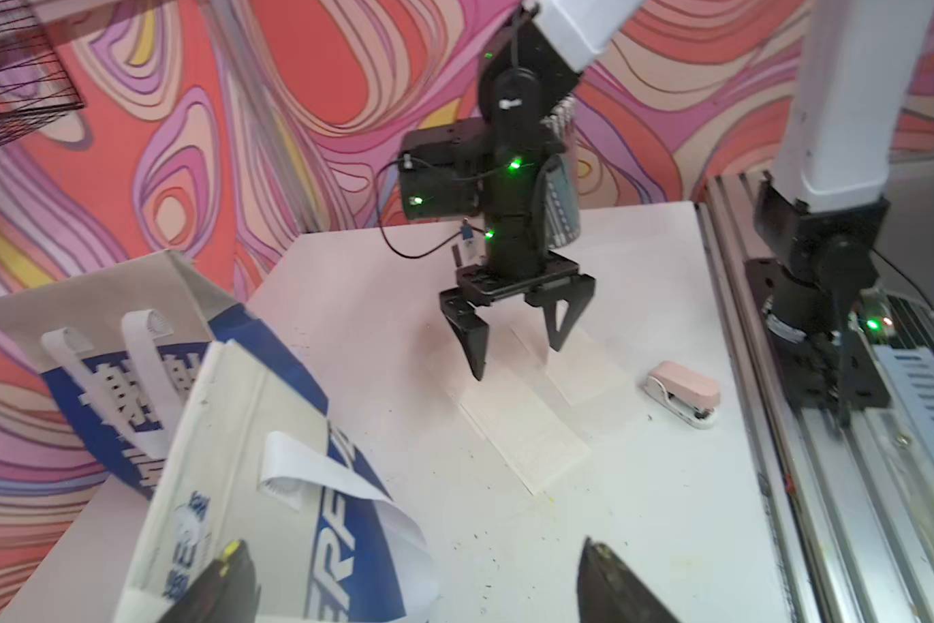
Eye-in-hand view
From the wrist camera view, is the small pink-white stapler on the gripper's left side? Reply YES or NO.
NO
How far ahead along the tool axis is the small pink-white stapler from the TCP? (in inches) A rough figure will do. Just the number.
11
